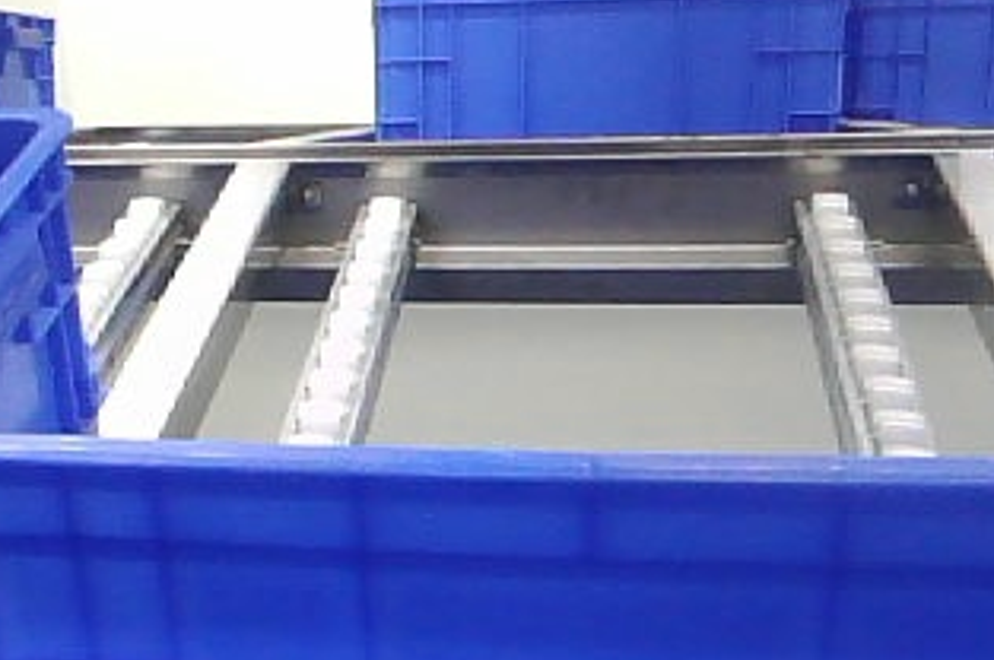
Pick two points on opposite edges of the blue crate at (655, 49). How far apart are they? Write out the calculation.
True size ≈ 41.2 cm
Opposite edges: (379, 53), (843, 43)
Size in the image = √((843 − 379)² + (53 − 43)²) = 464 px
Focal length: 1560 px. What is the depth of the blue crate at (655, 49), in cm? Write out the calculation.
Distance from the camera = focal length × true size ÷ size in the image = 1560 × 41.2 ÷ 464 = 138.5 cm
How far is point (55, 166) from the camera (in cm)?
75.6
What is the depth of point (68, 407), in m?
0.79
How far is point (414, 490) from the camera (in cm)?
46.7
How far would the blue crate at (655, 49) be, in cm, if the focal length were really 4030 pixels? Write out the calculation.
Distance from the camera = focal length × true size ÷ size in the image = 4030 × 41.2 ÷ 464 = 357.8 cm
